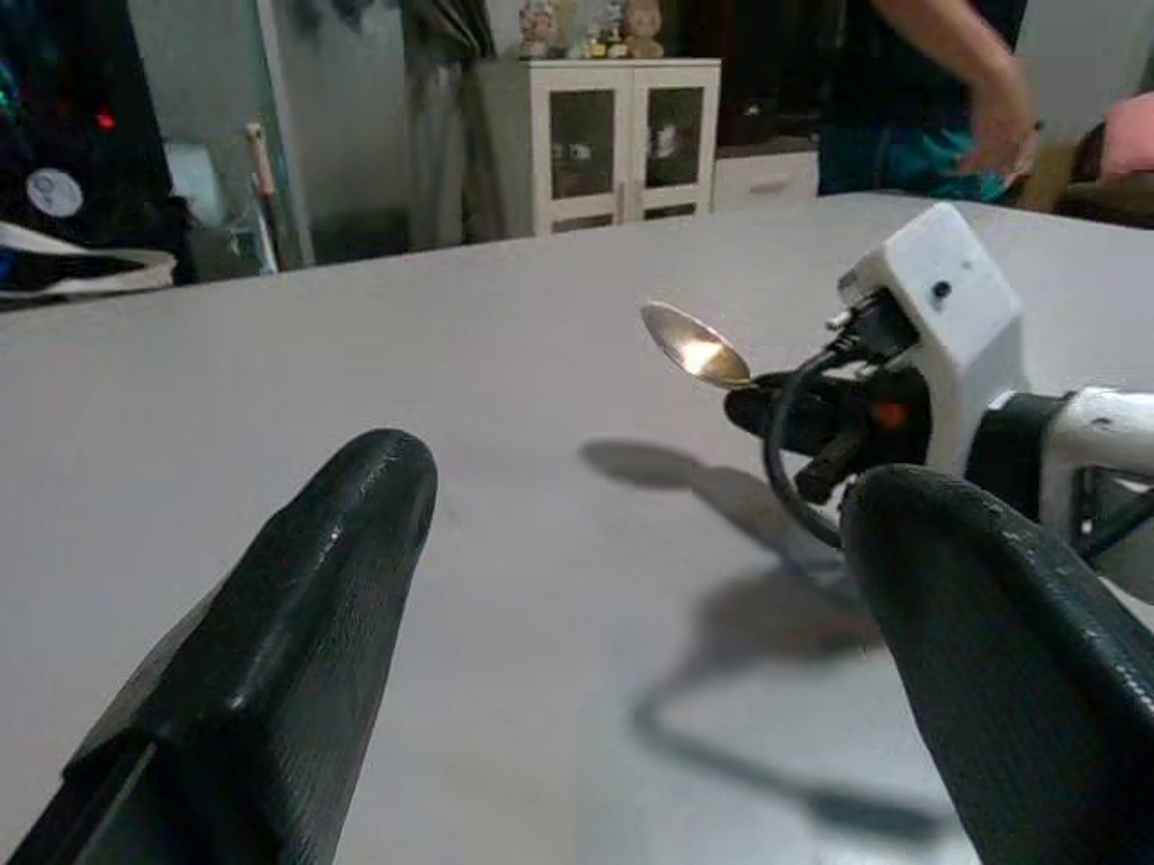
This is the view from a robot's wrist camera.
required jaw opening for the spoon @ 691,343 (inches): 0.9
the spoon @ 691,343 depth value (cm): 34.6
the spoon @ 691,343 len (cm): 6.3
